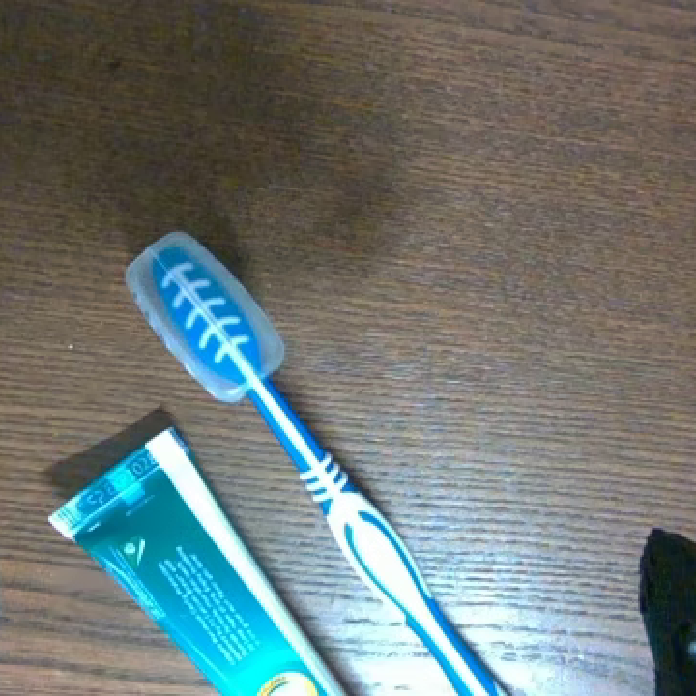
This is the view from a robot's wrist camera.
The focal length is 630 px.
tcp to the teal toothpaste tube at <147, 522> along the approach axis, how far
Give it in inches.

1.7 inches.

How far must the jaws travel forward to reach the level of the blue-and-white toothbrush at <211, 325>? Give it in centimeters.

4.7 centimeters.

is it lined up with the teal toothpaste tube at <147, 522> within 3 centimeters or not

Nope.

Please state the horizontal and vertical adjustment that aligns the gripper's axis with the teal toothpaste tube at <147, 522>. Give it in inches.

1.3 inches to the left, 1.0 inches down.

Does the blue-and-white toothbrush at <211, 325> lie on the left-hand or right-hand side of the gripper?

Left.

